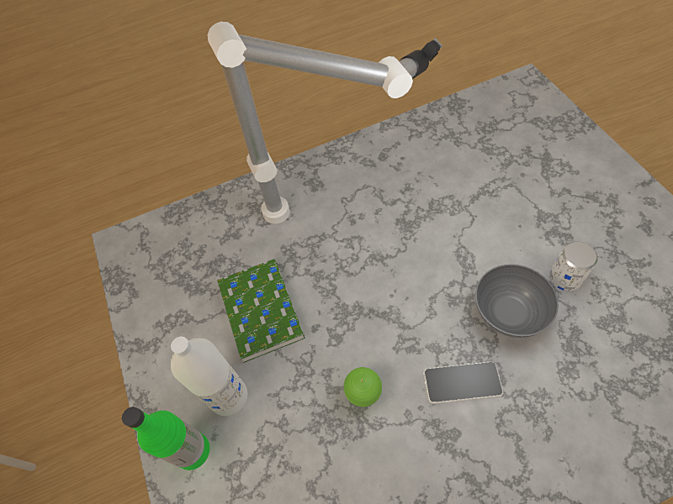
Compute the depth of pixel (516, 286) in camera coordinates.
117.7 cm
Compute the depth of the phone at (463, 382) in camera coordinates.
107.9 cm
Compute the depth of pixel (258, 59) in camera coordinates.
92.7 cm
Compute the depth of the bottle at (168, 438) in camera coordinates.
87.7 cm
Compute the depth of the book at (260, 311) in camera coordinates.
119.0 cm
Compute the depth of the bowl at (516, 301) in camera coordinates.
117.2 cm
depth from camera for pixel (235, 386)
102.1 cm
